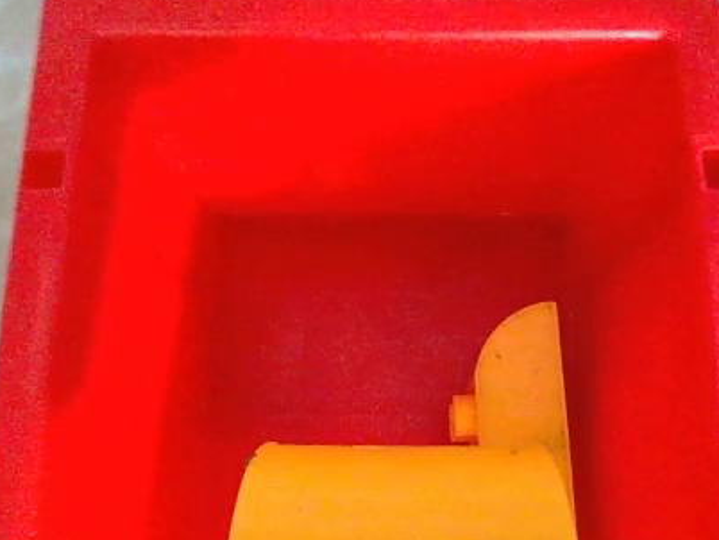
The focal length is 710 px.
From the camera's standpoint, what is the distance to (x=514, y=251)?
19.0cm

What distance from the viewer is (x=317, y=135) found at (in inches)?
6.14

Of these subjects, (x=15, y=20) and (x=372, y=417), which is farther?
(x=15, y=20)

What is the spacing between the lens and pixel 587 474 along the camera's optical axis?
15.3cm

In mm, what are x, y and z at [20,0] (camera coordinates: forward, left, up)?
(227, 103, 81)

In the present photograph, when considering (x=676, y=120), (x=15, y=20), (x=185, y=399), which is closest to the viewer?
(x=676, y=120)

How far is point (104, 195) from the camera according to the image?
0.431ft

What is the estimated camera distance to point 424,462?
7.3 centimetres

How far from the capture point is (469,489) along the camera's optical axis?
0.223 ft

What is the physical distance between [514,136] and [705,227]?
0.172ft

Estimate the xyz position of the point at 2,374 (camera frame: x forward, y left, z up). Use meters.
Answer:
(0.109, 0.055, -0.016)

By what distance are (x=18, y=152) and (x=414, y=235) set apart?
0.117 metres

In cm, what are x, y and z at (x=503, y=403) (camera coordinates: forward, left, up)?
(14.8, -3.1, -2.9)

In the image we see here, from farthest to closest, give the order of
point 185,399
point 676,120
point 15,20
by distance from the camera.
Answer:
1. point 15,20
2. point 185,399
3. point 676,120

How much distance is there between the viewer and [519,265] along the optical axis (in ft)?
0.620

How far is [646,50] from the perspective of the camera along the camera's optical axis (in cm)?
12.4

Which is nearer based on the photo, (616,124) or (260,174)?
(616,124)

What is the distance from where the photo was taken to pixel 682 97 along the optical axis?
0.119 m

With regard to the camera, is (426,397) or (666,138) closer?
(666,138)

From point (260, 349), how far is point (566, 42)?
106 millimetres

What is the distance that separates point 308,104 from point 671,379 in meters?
0.086

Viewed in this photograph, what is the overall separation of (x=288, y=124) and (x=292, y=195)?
0.035 metres

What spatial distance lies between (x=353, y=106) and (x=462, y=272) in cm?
6.3
